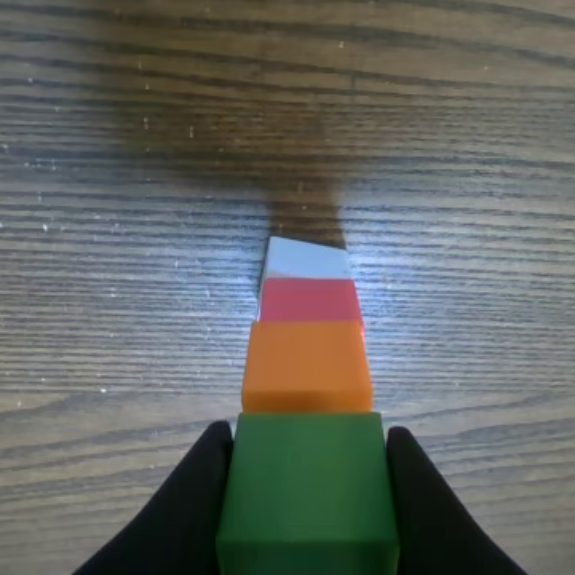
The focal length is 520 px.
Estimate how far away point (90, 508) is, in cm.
22.2
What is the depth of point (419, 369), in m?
0.195
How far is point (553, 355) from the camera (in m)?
0.195
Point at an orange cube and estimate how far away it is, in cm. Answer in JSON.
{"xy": [305, 374], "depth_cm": 10.4}
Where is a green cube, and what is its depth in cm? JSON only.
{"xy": [309, 518], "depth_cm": 7.4}
